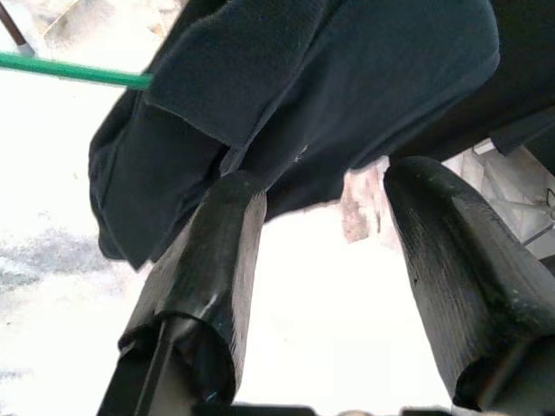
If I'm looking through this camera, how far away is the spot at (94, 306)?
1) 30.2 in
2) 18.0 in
1
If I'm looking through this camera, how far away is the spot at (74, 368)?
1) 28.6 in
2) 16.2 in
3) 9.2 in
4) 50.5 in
1
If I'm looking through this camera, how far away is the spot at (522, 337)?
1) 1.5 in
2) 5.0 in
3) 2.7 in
3
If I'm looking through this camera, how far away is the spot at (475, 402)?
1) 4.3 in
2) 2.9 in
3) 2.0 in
2
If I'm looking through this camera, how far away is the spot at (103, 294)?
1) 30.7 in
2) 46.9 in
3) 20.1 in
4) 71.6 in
1
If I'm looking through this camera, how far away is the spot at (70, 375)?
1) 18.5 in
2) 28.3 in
2
